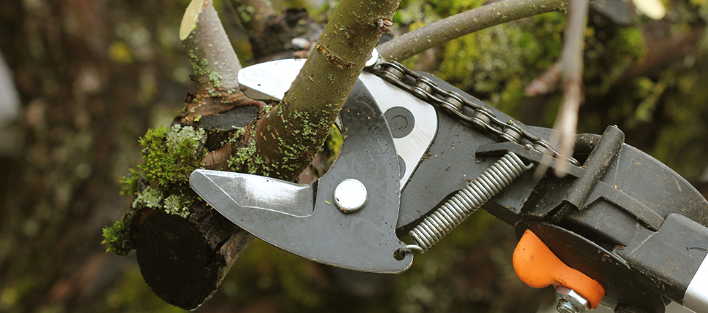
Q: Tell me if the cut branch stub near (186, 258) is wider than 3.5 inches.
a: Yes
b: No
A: b
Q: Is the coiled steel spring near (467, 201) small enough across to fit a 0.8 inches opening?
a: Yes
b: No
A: a
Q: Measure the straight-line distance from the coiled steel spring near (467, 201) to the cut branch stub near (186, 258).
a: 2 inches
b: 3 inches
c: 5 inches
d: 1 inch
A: c
